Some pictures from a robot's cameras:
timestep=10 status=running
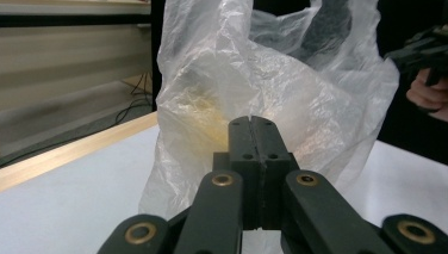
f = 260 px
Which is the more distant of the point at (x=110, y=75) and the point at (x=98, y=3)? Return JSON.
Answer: {"estimate": "point at (x=110, y=75)"}
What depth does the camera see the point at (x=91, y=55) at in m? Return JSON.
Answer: {"estimate_m": 1.56}
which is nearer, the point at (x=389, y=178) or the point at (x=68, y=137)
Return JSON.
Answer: {"estimate": "point at (x=389, y=178)"}
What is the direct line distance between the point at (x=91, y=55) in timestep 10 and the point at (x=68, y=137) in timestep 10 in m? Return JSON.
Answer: {"estimate_m": 0.52}
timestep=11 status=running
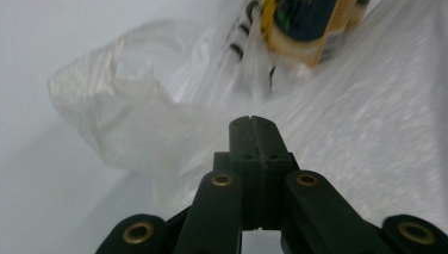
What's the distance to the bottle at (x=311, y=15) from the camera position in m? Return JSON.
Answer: {"estimate_m": 0.17}
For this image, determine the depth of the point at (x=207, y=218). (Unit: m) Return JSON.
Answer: {"estimate_m": 0.06}
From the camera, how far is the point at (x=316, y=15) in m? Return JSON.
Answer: {"estimate_m": 0.16}
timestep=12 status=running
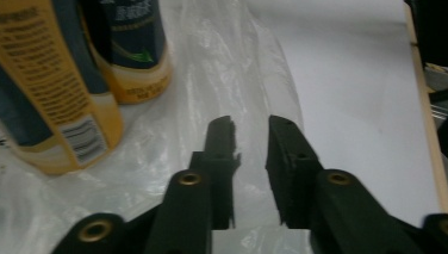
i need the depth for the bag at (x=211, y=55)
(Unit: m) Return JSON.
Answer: {"estimate_m": 0.23}
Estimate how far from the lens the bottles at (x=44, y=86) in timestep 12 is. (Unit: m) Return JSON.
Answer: {"estimate_m": 0.11}
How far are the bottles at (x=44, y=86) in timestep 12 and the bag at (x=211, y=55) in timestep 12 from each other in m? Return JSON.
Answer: {"estimate_m": 0.14}
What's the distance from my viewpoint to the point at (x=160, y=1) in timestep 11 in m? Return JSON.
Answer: {"estimate_m": 0.26}
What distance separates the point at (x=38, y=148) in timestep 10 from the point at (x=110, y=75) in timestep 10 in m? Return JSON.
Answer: {"estimate_m": 0.62}
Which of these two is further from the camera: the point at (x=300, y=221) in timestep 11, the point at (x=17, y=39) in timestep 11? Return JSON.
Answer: {"estimate": "point at (x=17, y=39) in timestep 11"}
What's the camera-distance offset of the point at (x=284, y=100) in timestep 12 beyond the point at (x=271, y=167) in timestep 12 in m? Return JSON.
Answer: {"estimate_m": 0.11}
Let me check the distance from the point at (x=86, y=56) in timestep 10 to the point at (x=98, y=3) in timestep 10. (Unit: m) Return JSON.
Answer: {"estimate_m": 0.32}
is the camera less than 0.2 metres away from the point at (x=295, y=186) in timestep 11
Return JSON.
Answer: {"estimate": true}
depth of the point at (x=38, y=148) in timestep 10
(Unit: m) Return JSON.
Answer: {"estimate_m": 1.42}
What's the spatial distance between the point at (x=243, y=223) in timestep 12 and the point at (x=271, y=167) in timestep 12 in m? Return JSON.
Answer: {"estimate_m": 0.07}
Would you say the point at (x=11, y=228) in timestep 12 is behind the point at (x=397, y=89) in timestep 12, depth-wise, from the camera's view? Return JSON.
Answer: {"estimate": false}
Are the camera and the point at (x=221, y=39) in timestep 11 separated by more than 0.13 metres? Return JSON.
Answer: {"estimate": true}
